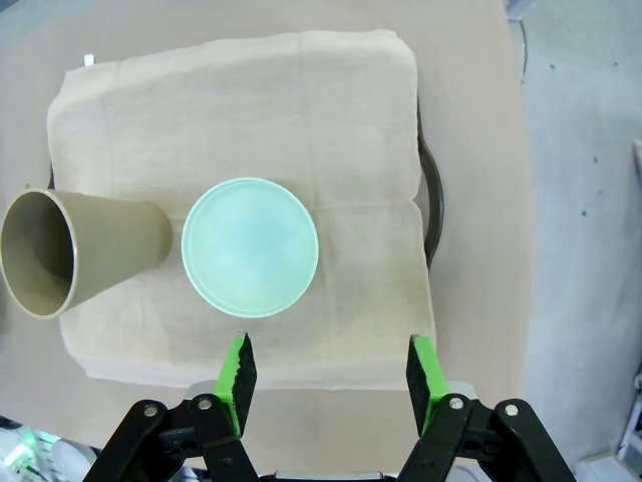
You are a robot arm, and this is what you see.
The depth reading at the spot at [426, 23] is 32 centimetres.
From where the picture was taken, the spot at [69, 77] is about 33 centimetres away.
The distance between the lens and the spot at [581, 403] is 130 centimetres.
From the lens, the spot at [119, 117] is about 32 centimetres away.
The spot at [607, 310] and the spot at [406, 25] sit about 159 centimetres from each other.
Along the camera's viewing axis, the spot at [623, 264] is 123 centimetres out.
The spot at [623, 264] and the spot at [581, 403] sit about 67 centimetres from each other.
